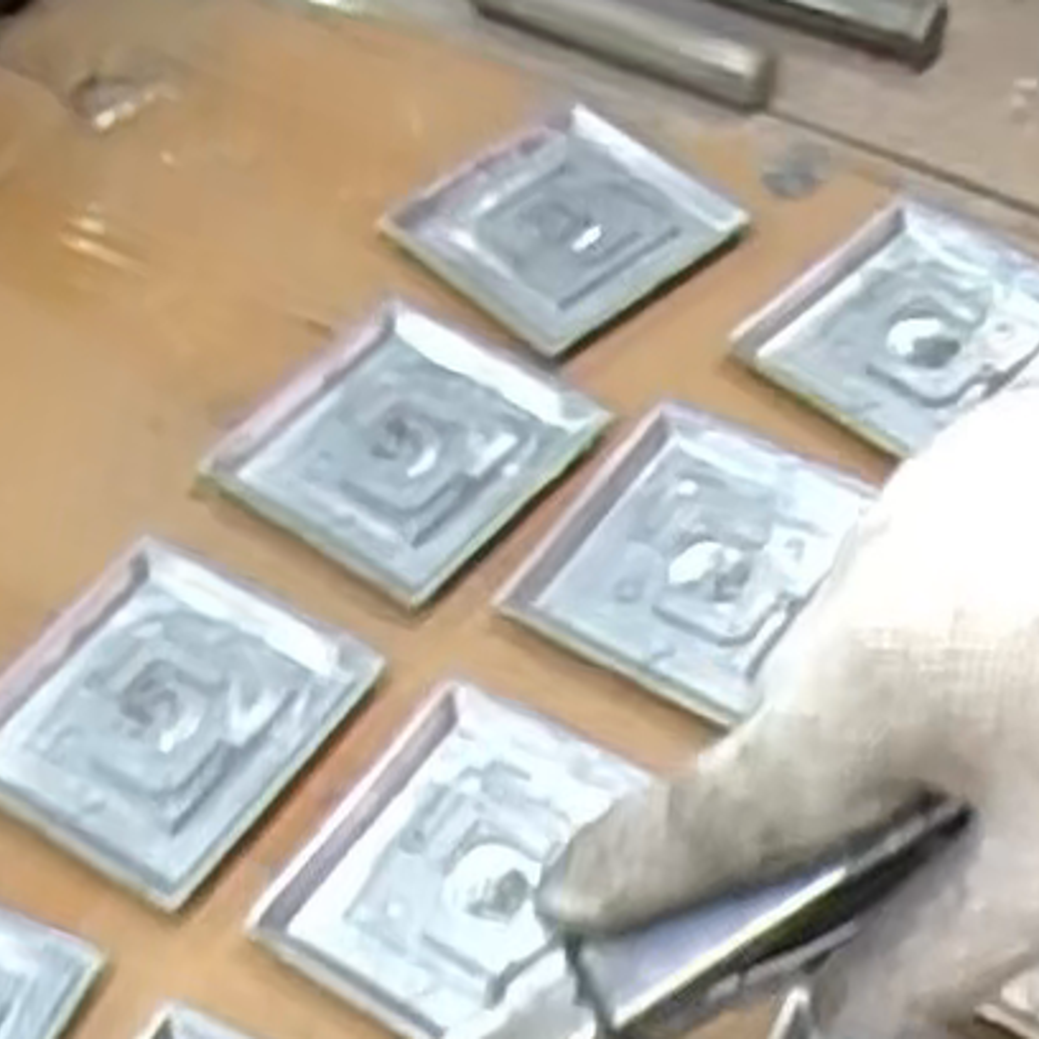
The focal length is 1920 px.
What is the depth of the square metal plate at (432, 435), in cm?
57.9
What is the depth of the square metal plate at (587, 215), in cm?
63.9
